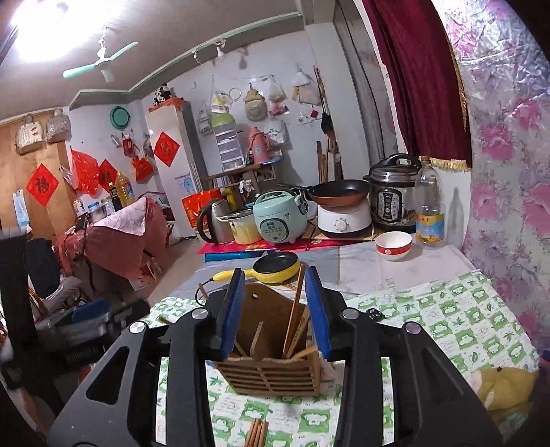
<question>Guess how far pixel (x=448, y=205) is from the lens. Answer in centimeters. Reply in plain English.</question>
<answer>Seen from the camera, pixel (x=448, y=205) lies at a depth of 61.1 centimeters.</answer>
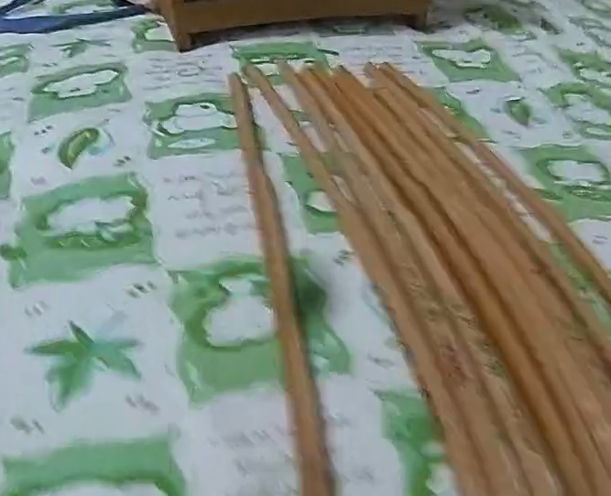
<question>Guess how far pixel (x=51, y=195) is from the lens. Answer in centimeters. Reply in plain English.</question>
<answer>Seen from the camera, pixel (x=51, y=195) lies at a depth of 17.9 centimeters.</answer>
